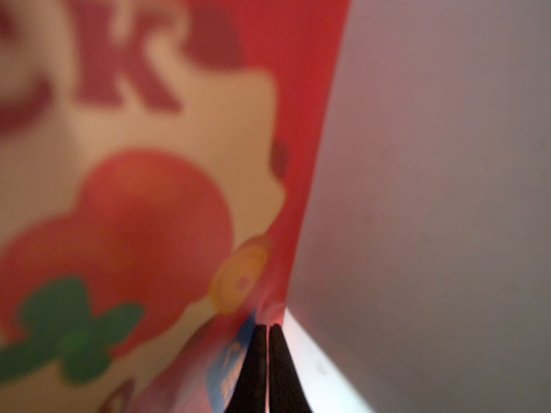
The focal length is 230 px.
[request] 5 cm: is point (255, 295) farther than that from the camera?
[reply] Yep.
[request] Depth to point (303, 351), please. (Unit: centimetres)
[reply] Approximately 10.8 cm.
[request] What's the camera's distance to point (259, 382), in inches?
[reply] Approximately 2.6 in.
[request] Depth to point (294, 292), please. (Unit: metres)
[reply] Approximately 0.108 m.
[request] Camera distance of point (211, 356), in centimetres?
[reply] Approximately 8.9 cm.
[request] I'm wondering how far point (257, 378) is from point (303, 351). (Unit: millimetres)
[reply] Approximately 47 mm.
